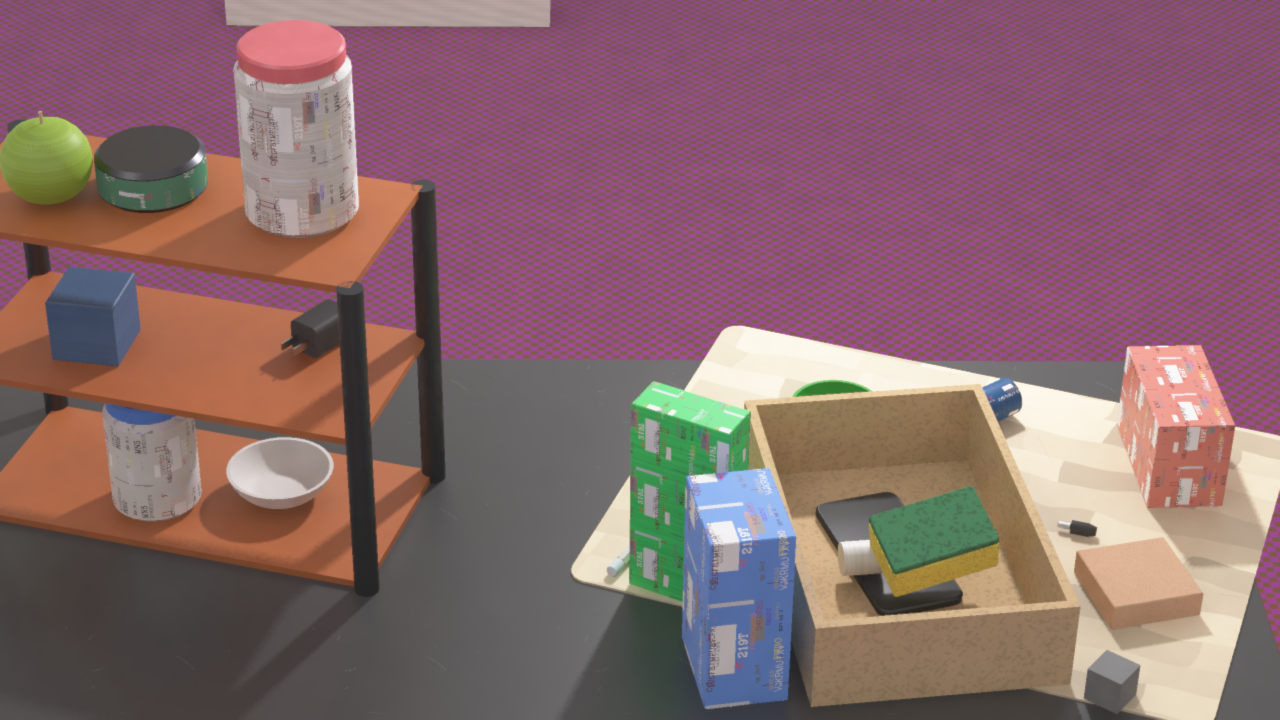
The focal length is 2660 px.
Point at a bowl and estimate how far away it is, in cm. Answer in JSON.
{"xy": [280, 472], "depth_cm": 221.6}
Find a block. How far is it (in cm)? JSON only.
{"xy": [93, 316], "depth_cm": 208.3}
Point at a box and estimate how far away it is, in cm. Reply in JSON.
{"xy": [662, 469], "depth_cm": 203.1}
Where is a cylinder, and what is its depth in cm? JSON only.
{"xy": [857, 558], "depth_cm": 208.6}
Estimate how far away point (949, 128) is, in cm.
451.3
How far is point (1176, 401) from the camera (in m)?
2.188
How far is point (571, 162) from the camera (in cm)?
439.9
